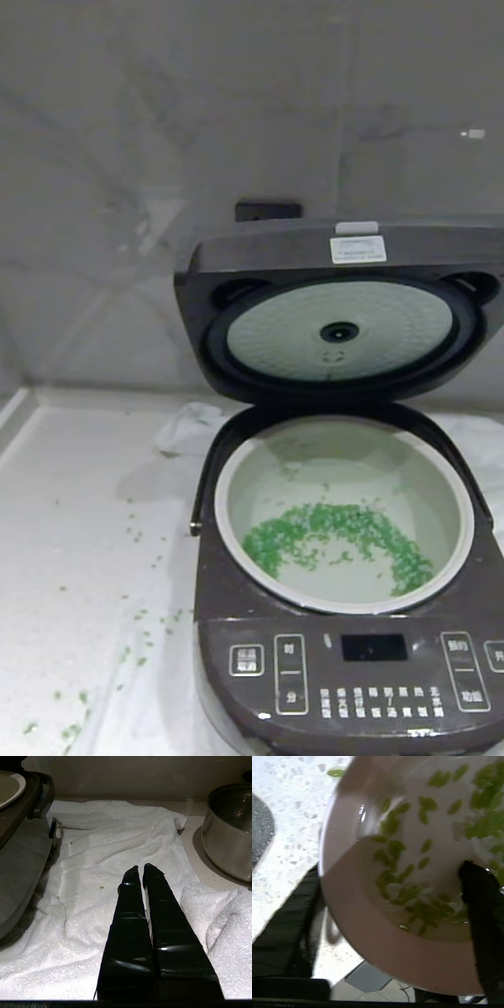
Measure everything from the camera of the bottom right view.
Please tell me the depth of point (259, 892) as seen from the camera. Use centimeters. 14.8 cm
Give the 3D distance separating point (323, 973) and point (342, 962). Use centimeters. 2.1 cm
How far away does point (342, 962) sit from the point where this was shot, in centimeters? 16.5 cm
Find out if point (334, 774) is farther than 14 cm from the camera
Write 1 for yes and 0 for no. 0
